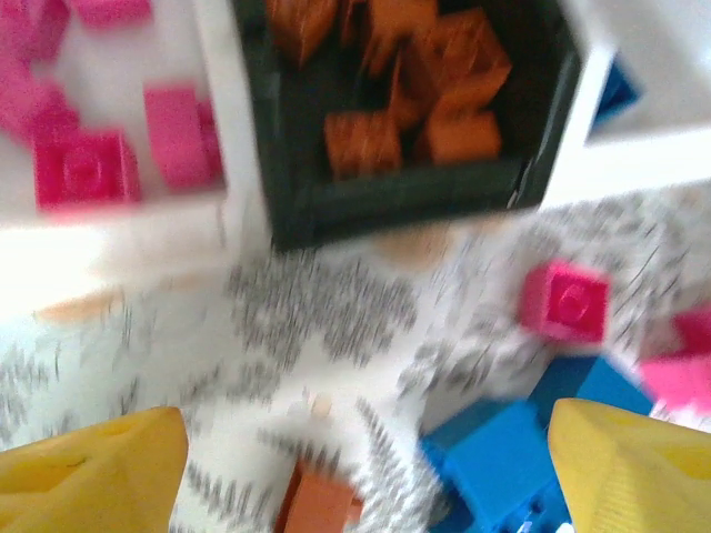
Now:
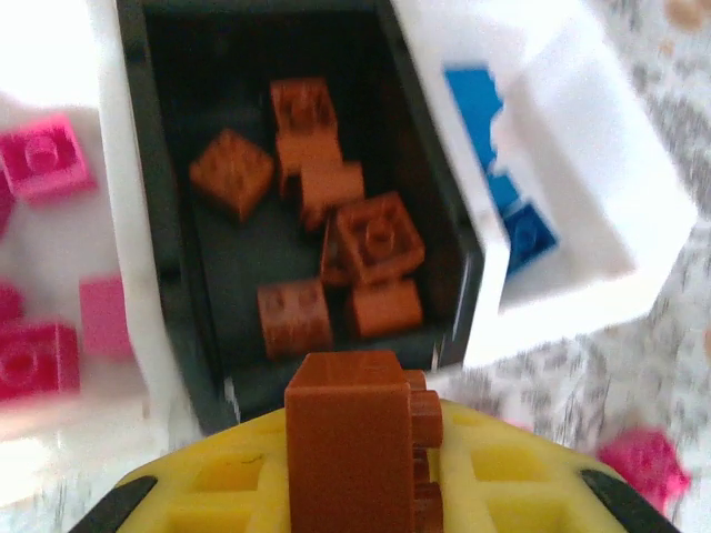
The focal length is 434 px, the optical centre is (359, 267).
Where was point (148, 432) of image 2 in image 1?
[220, 236]
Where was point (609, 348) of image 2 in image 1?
[685, 219]
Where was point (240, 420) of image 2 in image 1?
[313, 237]
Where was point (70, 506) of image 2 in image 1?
[137, 327]
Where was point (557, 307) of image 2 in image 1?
[646, 147]
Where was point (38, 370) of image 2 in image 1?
[103, 179]
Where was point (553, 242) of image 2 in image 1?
[636, 95]
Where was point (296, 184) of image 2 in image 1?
[363, 12]
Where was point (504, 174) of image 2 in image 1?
hidden
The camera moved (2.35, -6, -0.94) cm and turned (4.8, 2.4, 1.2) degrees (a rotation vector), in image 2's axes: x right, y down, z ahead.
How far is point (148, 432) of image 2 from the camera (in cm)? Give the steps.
Same point in image 1: (220, 236)
Lens distortion: small
Corrected for the turn = (220, 236) rotated by (-4.8, -2.4, -1.2) degrees = (200, 275)
Disparity in y = 275 - 432 = -157 px
Pixels from centre = 275 - 267 = 8 px
Depth = (focal length * move down - pixels from centre * move ahead) / disparity = (434 * (-6) - 8 * (-0.94)) / (-157) = (-2604 - (-7.52)) / (-157) = -2596.48 / (-157) = 16.5 cm
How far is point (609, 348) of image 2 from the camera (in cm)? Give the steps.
Same point in image 1: (685, 219)
Lens distortion: small
Corrected for the turn = (685, 219) rotated by (-4.8, -2.4, -1.2) degrees = (655, 250)
Disparity in y = 250 - 348 = -98 px
Pixels from centre = 250 - 267 = -17 px
Depth = (focal length * move down - pixels from centre * move ahead) / disparity = (434 * (-6) - (-17) * (-0.94)) / (-98) = (-2604 - 15.98) / (-98) = -2619.98 / (-98) = 26.7 cm
